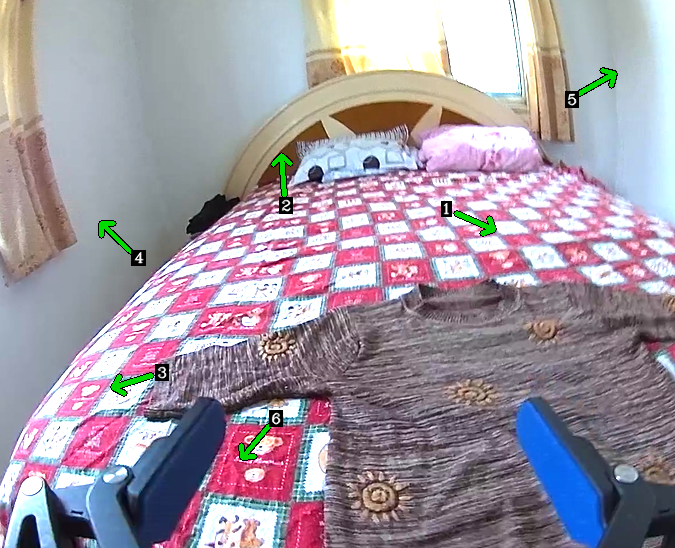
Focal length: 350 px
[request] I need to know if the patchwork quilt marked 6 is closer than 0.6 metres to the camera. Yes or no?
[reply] yes
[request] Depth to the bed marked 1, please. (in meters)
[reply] about 0.73 metres
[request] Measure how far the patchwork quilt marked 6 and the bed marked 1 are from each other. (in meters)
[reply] about 0.68 metres
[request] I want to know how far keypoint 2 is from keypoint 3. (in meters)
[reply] about 1.54 metres
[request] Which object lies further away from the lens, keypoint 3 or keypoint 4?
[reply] keypoint 4
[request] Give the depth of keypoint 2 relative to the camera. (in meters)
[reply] about 1.75 metres
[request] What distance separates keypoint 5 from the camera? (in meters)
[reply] about 1.35 metres
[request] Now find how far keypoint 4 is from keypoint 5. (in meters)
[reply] about 2.87 metres
